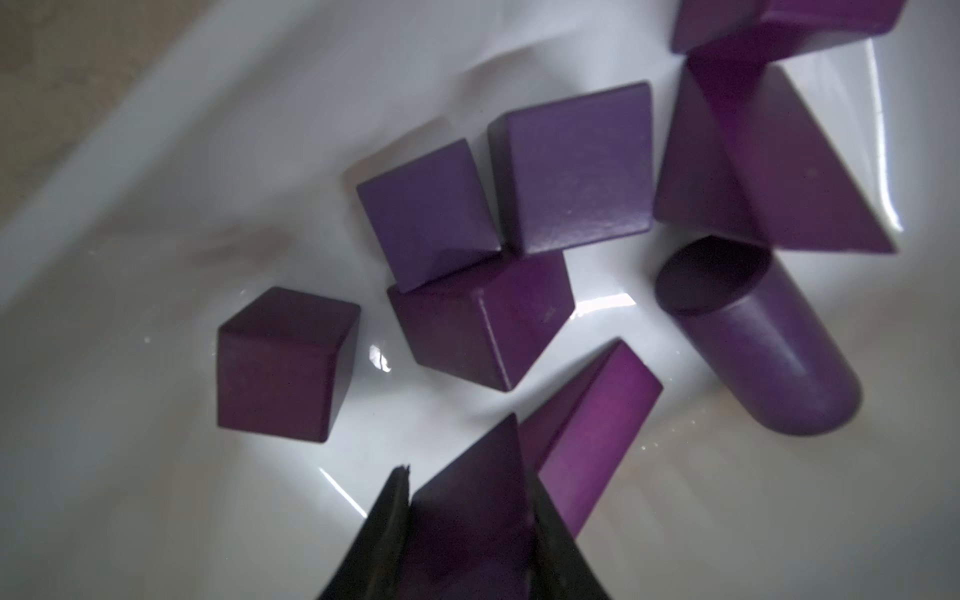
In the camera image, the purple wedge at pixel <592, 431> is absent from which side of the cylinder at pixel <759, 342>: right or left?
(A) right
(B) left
(A) right

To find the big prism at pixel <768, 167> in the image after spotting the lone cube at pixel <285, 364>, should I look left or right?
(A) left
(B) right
(B) right

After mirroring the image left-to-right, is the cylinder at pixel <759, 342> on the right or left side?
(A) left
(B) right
(A) left

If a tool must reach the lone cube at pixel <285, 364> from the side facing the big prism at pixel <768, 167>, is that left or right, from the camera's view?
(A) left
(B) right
(B) right

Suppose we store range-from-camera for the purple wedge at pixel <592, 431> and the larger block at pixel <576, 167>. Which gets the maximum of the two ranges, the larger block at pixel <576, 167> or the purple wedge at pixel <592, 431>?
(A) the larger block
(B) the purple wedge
(B) the purple wedge

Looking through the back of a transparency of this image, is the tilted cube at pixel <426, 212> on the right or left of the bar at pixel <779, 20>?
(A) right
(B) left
(A) right

